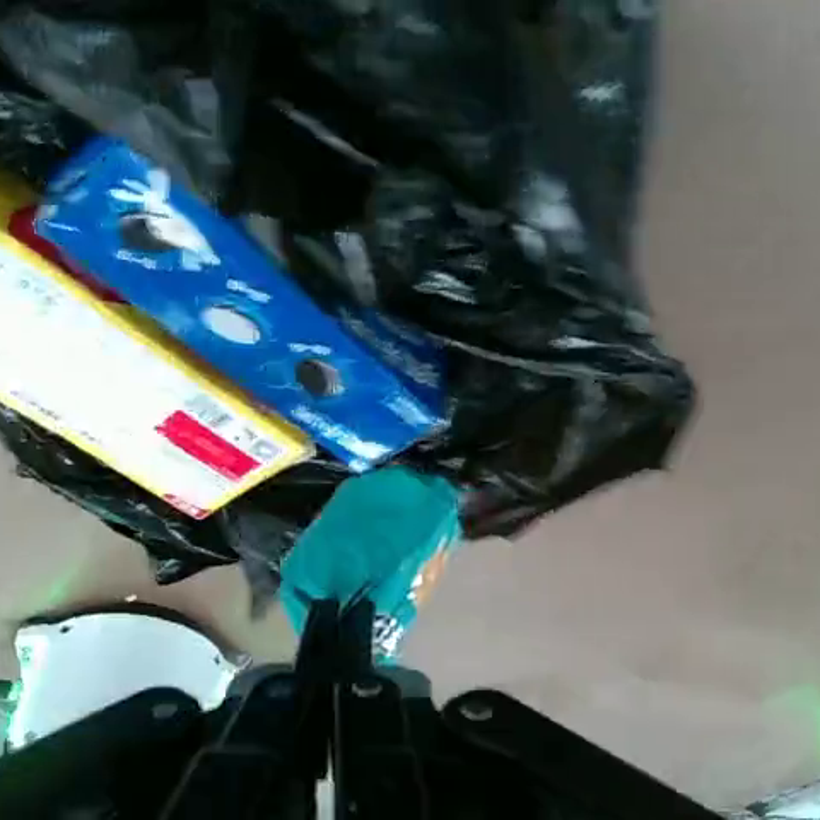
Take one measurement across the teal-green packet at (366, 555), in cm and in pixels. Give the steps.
True span ≈ 3.3 cm
Edge pixels: (311, 523), (418, 585)
Span in the image = sqrt((418 - 311)^2 + (585 - 523)^2) = 124 px
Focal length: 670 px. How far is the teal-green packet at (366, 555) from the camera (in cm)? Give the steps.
Distance = focal length * true span / span in the image = 670 * 3.3 / 124 = 17.8 cm
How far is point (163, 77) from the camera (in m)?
0.162
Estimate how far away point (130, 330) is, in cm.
29.2
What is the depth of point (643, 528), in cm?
46.6
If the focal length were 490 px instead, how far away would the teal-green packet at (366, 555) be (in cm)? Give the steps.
Distance = focal length * true span / span in the image = 490 * 3.3 / 124 = 13.0 cm
